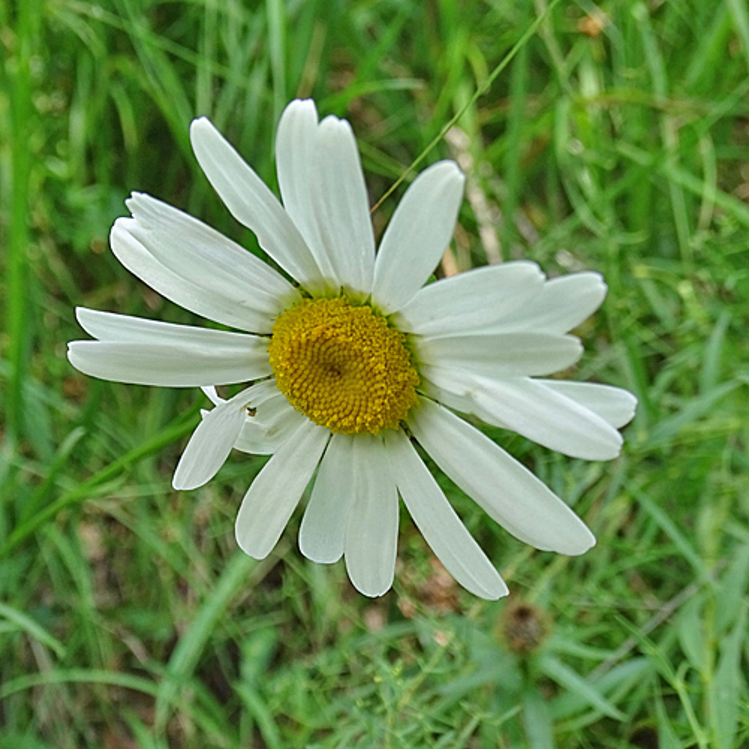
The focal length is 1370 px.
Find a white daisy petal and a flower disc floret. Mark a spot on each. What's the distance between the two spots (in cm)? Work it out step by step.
White daisy petal: at (171, 361), depth ≈ 12.8 cm
Flower disc floret: at (343, 366), depth ≈ 12.4 cm
Gap in the image plane ≈ 1.6 cm
Depth gap = 12.8 − 12.4 = 0.4 cm
Total distance = √(gap in the image plane² + depth gap²) = √(1.6² + 0.4²) = 1.6 cm
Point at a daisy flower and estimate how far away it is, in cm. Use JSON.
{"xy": [357, 357], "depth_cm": 12.4}
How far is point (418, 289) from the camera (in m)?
0.116
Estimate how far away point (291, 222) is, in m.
0.123
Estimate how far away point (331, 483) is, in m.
0.134
